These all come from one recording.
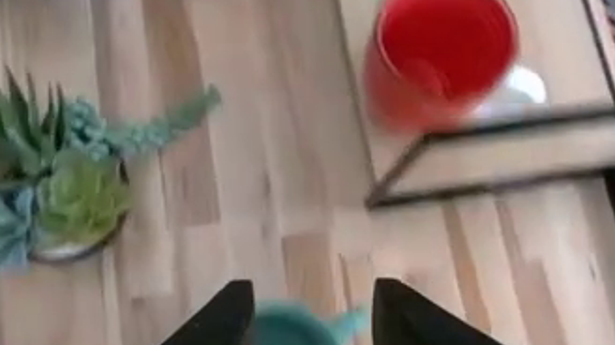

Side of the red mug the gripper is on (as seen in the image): left
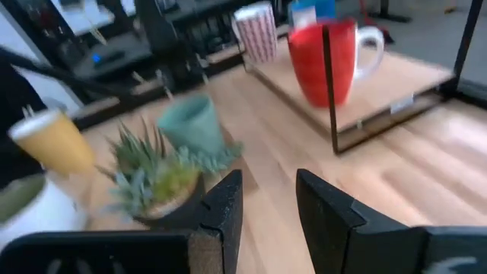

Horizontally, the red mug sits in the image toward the right.
